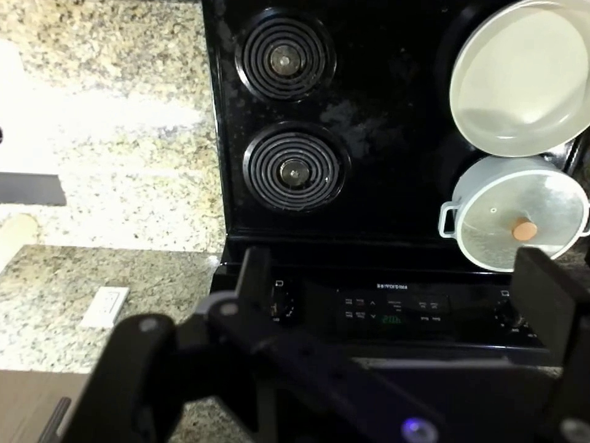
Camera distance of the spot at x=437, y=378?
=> About 9.3 centimetres.
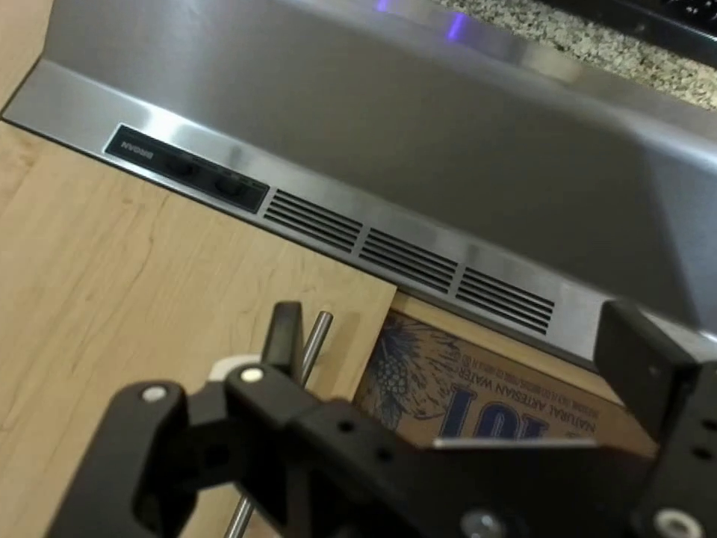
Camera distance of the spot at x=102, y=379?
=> About 41.4 centimetres.
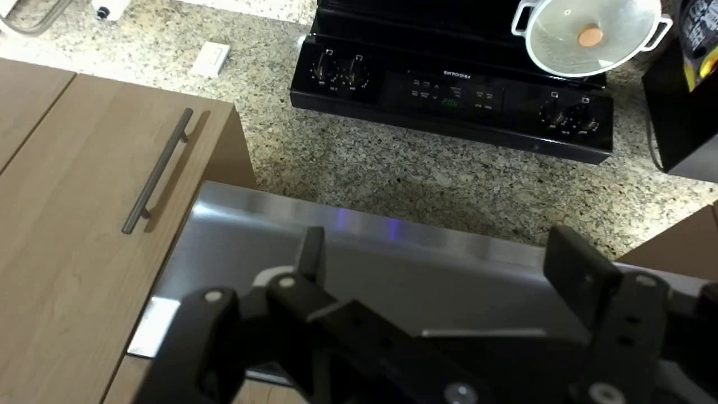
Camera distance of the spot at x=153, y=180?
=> About 54.2 centimetres.
